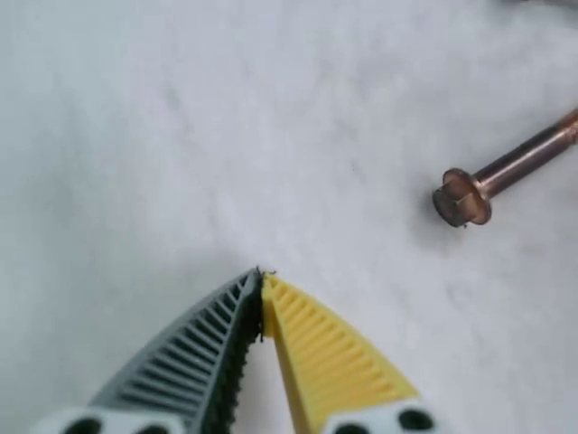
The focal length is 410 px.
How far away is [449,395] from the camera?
0.126 meters

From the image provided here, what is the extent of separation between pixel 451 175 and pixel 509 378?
2.53 inches

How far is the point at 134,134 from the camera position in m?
0.150

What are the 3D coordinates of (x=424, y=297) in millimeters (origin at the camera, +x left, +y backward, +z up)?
(-46, -131, -27)

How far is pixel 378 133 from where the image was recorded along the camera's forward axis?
0.461 ft

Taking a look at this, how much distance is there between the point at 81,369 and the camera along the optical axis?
14.0 cm

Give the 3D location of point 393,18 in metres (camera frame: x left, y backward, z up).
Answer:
(-0.040, -0.146, 0.068)

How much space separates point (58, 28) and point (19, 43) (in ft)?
0.055

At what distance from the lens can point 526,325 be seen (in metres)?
0.127

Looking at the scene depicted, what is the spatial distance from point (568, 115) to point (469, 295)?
0.065 meters

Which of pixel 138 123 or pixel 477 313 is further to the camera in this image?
pixel 138 123

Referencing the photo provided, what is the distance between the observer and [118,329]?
140mm

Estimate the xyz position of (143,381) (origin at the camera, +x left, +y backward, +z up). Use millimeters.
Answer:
(28, -83, -34)

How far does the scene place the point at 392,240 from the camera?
135 mm

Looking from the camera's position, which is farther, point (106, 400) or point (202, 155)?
point (202, 155)

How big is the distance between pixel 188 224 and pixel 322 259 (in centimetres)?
4.8

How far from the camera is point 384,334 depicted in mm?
131

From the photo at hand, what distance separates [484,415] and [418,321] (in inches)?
1.30

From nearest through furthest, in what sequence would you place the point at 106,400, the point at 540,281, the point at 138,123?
the point at 106,400, the point at 540,281, the point at 138,123

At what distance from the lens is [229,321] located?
105 mm

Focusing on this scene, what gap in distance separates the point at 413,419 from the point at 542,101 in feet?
0.375

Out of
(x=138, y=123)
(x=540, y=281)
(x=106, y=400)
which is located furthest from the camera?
(x=138, y=123)
